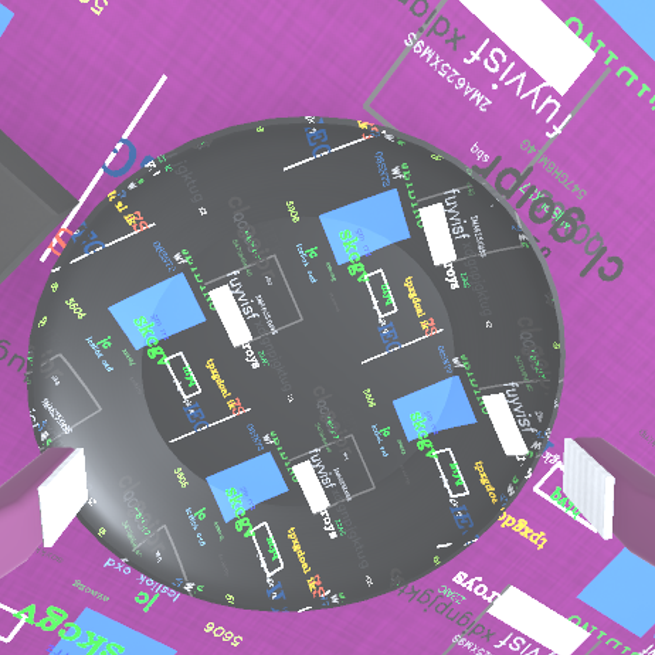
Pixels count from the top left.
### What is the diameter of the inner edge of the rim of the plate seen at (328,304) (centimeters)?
15.1 centimeters

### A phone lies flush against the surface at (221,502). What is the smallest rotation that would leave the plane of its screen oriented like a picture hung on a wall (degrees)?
68°

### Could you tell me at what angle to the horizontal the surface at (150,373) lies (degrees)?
0°

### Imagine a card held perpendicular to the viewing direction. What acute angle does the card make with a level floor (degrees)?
22°

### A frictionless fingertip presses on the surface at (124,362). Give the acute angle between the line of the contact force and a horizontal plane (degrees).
67°

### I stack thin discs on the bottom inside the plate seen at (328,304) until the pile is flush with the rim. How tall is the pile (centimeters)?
1.6 centimeters

